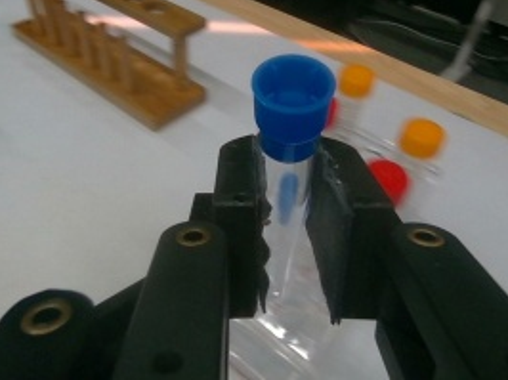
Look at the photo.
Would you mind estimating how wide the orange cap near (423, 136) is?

20 millimetres

